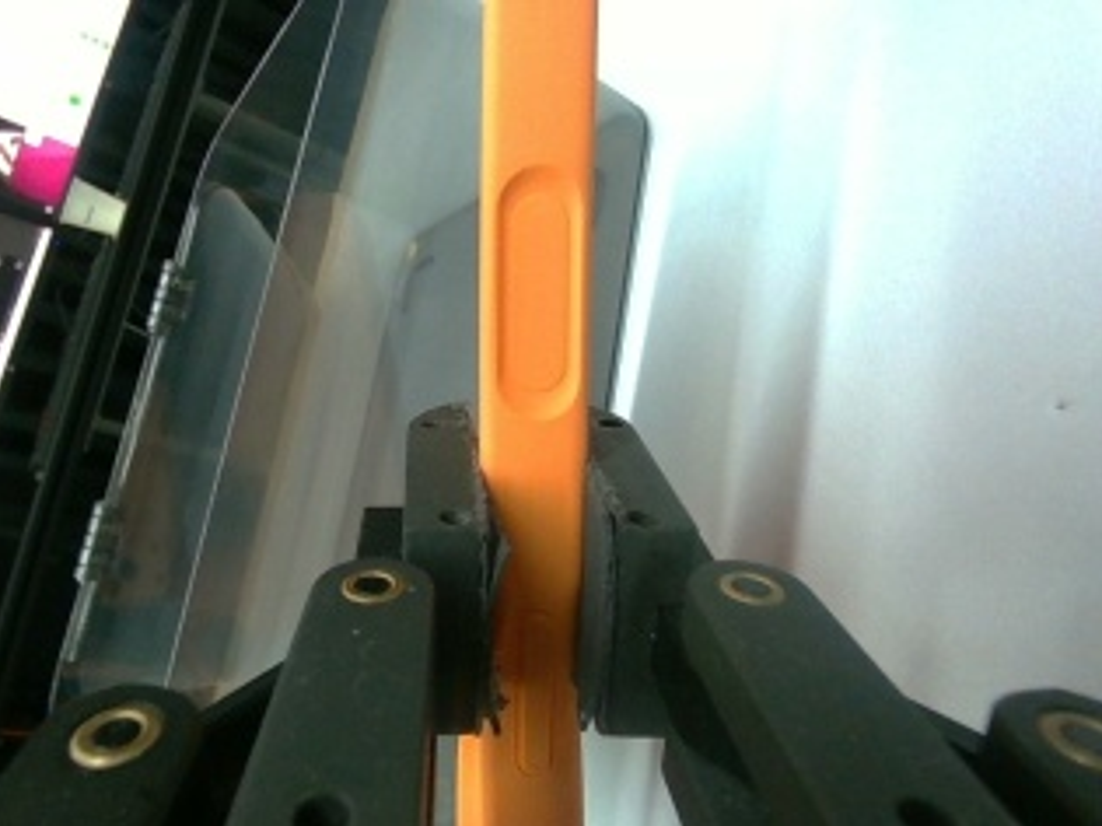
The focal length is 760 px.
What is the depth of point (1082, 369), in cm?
11.9
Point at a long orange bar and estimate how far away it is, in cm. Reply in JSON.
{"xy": [523, 761], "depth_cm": 8.8}
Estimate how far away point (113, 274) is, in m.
1.071
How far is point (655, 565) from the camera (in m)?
0.079
